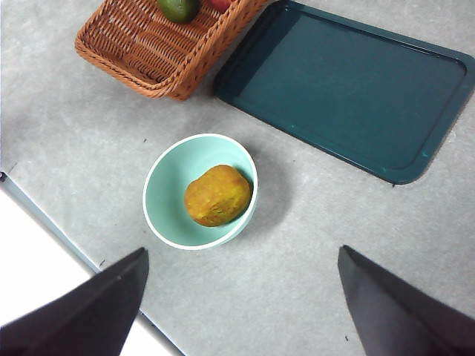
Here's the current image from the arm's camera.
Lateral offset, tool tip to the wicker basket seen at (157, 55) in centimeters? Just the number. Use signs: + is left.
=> 12.2
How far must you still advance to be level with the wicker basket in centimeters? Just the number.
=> 40.6
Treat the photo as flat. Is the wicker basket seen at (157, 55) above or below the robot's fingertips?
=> above
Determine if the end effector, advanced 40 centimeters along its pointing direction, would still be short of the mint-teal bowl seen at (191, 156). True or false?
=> false
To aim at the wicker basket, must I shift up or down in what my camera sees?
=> up
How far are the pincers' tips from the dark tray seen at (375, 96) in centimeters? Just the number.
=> 30.9
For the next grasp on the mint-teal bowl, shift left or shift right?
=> left
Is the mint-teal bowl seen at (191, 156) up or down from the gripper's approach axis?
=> down
